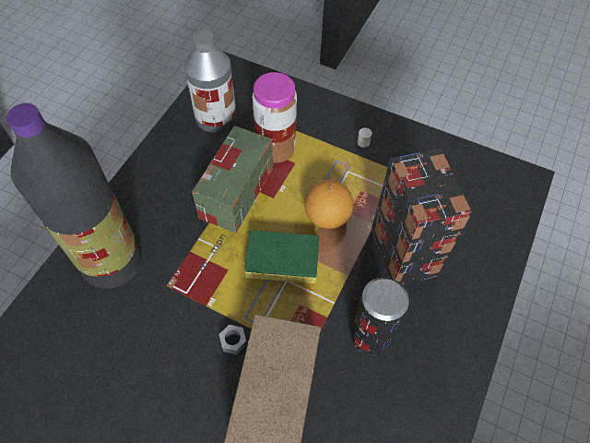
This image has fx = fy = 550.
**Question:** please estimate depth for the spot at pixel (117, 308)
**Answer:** 75.4 cm

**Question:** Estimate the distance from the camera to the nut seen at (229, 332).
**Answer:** 72.8 cm

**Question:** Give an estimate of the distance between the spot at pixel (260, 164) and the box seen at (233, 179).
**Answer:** 5.3 cm

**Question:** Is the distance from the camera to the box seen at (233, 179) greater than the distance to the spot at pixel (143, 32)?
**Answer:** No

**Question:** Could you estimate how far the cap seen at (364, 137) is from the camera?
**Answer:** 88.2 cm

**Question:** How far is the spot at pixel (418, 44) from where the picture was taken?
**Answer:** 227.0 cm

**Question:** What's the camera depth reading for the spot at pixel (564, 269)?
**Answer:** 175.5 cm

